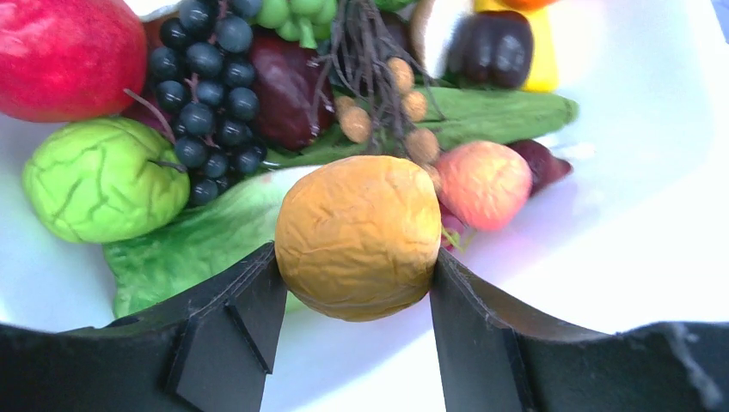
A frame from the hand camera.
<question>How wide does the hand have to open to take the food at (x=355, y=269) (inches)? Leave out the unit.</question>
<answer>2.1</answer>
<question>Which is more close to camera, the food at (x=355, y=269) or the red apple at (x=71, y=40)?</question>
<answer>food</answer>
